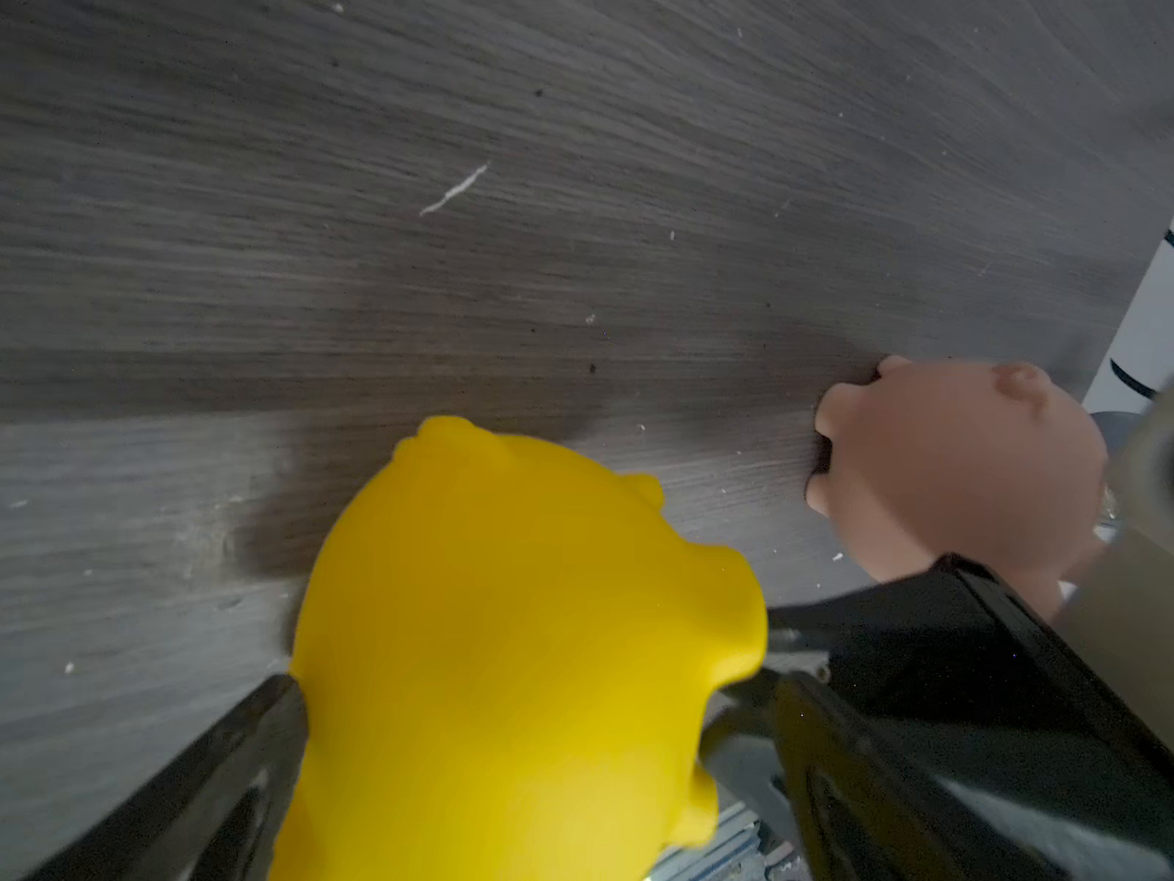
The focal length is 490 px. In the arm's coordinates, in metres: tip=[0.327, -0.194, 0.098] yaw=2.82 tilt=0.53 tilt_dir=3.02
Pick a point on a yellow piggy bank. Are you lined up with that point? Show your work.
Yellow piggy bank: at (524, 637)
Going straight down, the gripper lands at: (530, 702)
Gap right in the picture ≈ -0.004 m
Gap up in the picture ≈ 0.022 m
Picture right, in the arm's axes = (cos(yaw), sin(yaw)) = (cos(2.82), sin(2.82)) = (-0.949, 0.316)
Picture up, in the arm's axes = (-sin(yaw), cos(yaw)) = (-0.316, -0.949)
Move = gap right × picture right + gap up × picture up = -0.004 × (-0.949, 0.316) + 0.022 × (-0.316, -0.949) = (-0.003, -0.022) m
Goal = tip + move = (0.327, -0.194) + (-0.003, -0.022) = (0.324, -0.216) m
Distance to move = √((-0.003)² + (-0.022)²) = 0.022 m
Lined up (within 0.02 m)? 0.022 ≥ 0.02, so no
